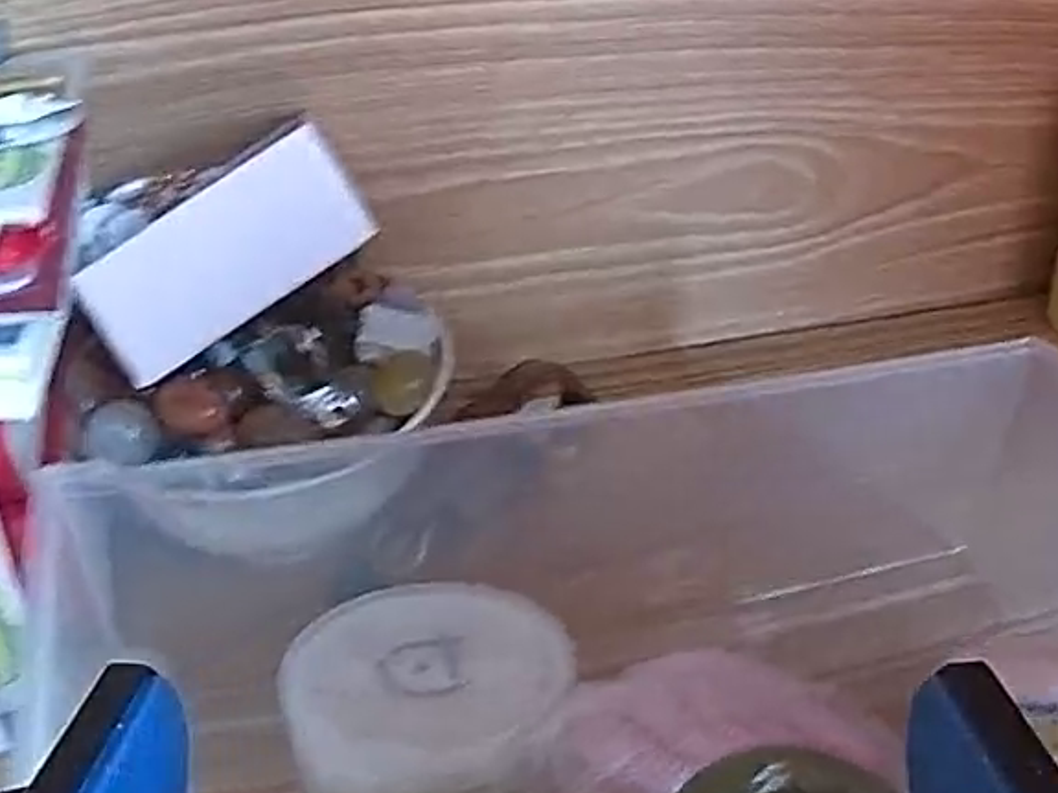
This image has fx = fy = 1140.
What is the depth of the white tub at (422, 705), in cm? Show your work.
Real size ≈ 6.3 cm
Opposite edges: (288, 747), (577, 679)
Size in the image = √((577 - 288)² + (747 - 679)²) = 297 px
Distance from the camera = focal length × real size / size in the image = 1140 × 6.3 / 297 = 24.2 cm
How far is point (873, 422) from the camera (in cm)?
28.2
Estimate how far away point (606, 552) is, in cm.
28.7
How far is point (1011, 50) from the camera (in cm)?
38.5
